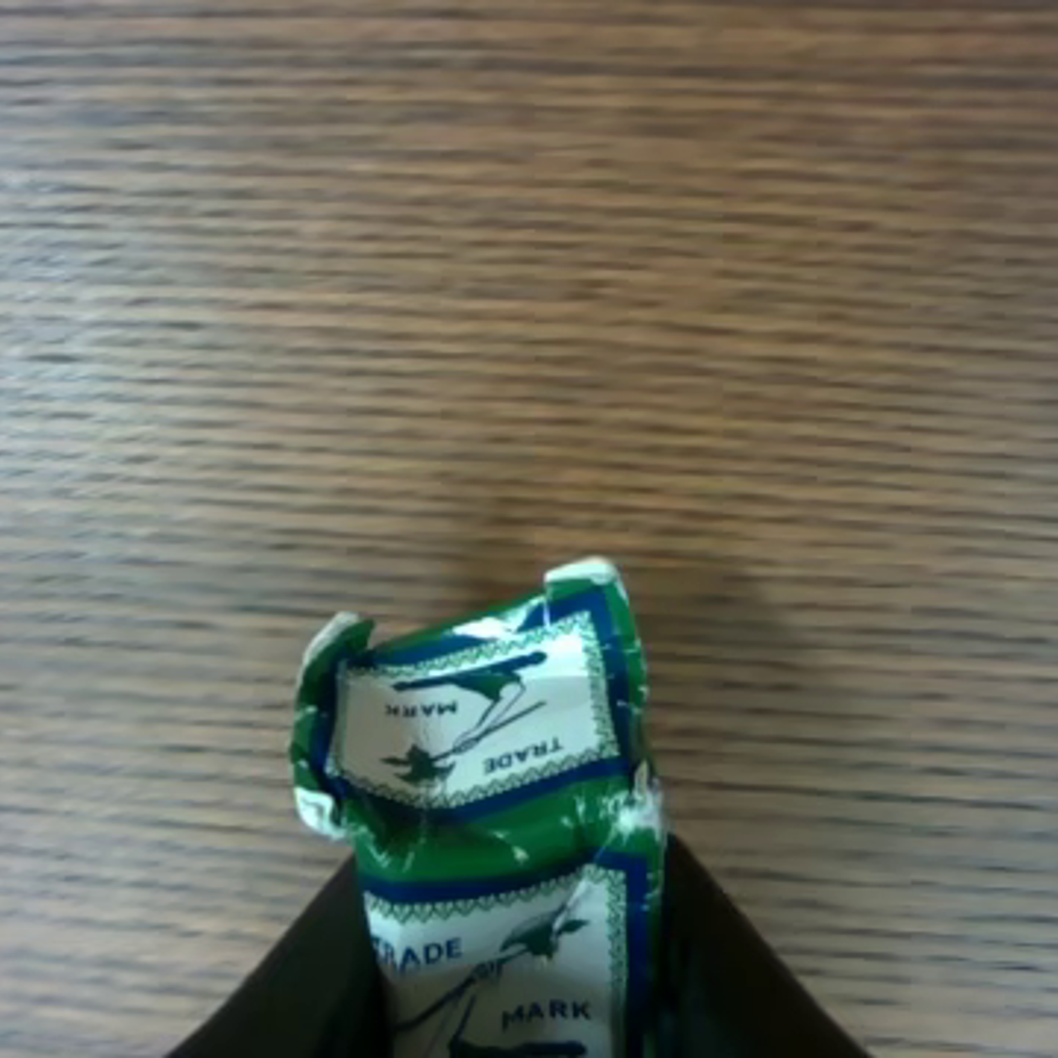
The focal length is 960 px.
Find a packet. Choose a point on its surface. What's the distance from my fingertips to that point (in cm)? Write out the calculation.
Where the fingertips would meet: at (524, 875), depth ≈ 9.5 cm
Packet: at (471, 762), depth ≈ 7.2 cm
Ahead = object depth - fingertip depth = 7.2 - 9.5 = -2.3 cm
Right of the fingertips ≈ -0.4 cm
Down from the fingertips ≈ -1.7 cm
Straight-line distance = sqrt(ahead^2 + right^2 + down^2) = sqrt((-2.3)^2 + (-0.4)^2 + (-1.7)^2) = 2.9 cm
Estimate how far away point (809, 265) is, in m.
0.094
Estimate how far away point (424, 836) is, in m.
0.070
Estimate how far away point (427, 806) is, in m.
0.071
